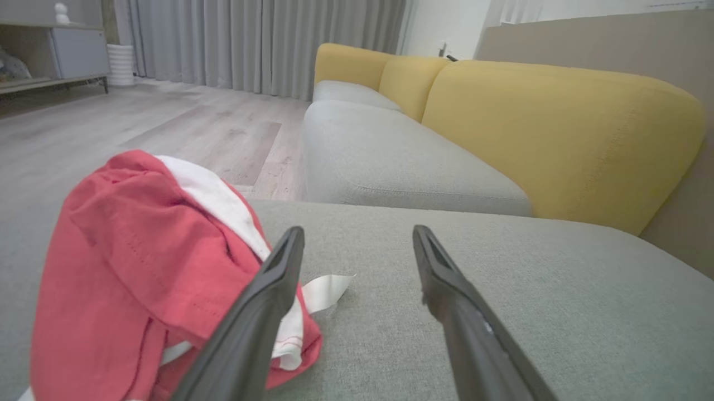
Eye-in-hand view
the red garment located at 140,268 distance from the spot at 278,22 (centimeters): 362
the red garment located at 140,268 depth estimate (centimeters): 13
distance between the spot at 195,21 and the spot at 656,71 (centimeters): 371
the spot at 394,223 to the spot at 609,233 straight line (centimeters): 46
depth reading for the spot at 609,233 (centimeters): 52
